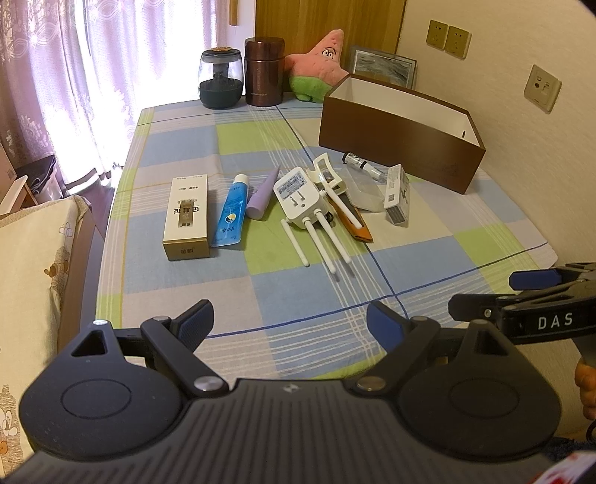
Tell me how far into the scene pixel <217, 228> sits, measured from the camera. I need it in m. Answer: 0.392
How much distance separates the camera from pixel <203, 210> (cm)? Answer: 37.2
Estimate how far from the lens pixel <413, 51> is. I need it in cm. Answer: 70.8
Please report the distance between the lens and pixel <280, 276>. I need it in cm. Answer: 35.3
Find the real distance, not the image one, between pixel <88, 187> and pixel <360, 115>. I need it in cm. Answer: 187.9
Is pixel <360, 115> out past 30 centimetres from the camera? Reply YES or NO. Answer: YES
